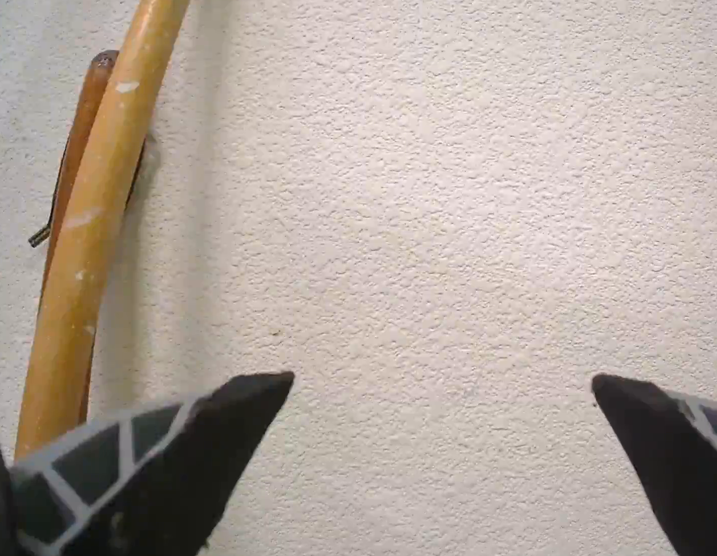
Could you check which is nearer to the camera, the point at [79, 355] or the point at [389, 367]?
the point at [79, 355]
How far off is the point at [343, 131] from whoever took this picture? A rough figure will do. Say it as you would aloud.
twenty-eight centimetres
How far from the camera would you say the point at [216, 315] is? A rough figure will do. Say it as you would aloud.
twenty-nine centimetres
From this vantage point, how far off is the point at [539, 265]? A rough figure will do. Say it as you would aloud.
twenty-six centimetres
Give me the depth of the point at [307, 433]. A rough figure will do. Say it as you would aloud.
twenty-eight centimetres
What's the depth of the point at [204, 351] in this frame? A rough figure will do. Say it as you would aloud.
twenty-nine centimetres
